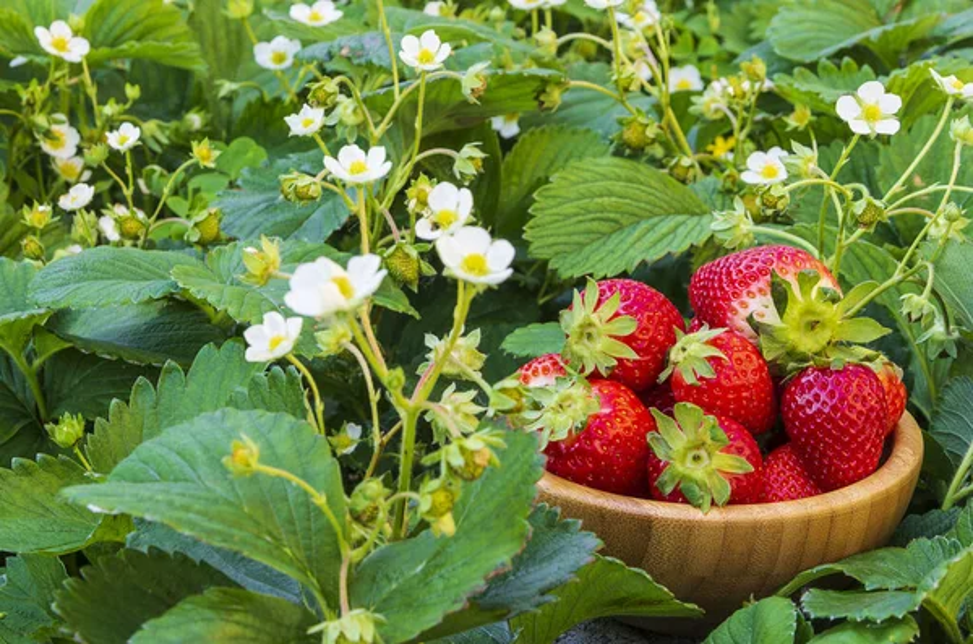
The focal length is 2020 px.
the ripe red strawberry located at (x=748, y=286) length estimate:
47 mm
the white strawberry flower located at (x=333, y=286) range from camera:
553 mm
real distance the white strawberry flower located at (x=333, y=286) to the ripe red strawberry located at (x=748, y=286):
213 mm
